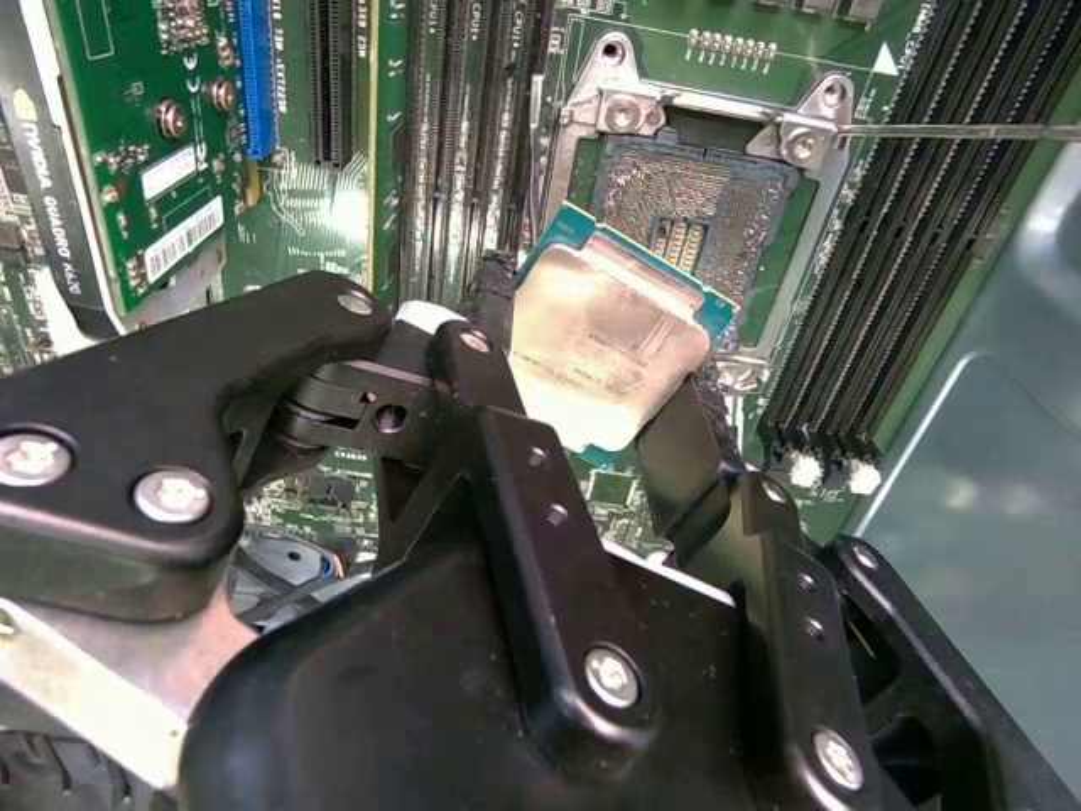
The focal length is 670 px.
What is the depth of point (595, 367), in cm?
14.7
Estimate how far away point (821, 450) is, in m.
0.216
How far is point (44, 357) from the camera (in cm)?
21.7
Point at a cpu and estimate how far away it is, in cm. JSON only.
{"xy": [612, 338], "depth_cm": 14.3}
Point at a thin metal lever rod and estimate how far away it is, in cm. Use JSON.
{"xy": [963, 129], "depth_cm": 16.5}
